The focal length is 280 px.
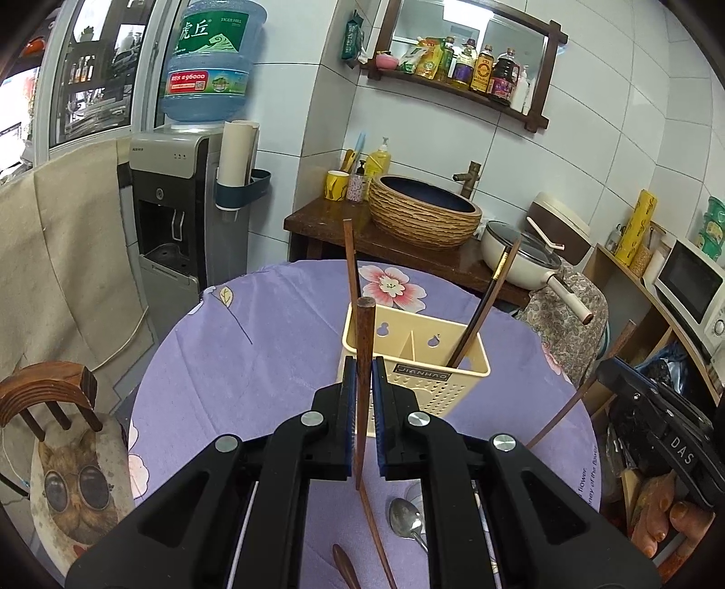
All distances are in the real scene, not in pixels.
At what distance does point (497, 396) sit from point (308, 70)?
0.918 metres

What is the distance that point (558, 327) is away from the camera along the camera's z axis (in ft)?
2.373

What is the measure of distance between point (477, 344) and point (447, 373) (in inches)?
2.43

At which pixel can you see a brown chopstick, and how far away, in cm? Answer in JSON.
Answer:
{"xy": [363, 345], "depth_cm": 11.3}

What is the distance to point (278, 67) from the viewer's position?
602 millimetres

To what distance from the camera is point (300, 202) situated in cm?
88.3

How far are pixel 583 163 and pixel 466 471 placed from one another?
53.72 inches

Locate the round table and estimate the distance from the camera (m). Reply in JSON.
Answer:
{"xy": [254, 363], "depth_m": 0.363}

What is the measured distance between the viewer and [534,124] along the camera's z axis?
79.0 cm

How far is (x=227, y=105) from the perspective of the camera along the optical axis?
0.579 meters

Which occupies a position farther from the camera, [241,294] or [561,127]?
[561,127]

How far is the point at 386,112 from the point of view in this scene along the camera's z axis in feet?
3.163

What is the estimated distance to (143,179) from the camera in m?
0.572

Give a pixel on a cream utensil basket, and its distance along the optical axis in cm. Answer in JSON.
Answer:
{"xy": [435, 376], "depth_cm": 23.9}

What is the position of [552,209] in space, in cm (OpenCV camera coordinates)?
(69.4, -30.6, 81.5)

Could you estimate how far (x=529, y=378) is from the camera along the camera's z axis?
44.1 cm

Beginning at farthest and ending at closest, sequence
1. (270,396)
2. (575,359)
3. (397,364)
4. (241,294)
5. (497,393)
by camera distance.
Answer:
(575,359) > (241,294) > (497,393) > (270,396) > (397,364)

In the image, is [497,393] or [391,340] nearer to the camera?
[391,340]

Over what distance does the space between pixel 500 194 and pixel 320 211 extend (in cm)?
75.3

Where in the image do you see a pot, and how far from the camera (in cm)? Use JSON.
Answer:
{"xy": [521, 263], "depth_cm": 69.9}

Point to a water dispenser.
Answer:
(181, 200)

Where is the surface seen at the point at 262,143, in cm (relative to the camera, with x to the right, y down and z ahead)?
(-31.6, -47.0, 75.0)

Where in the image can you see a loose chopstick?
(377, 538)
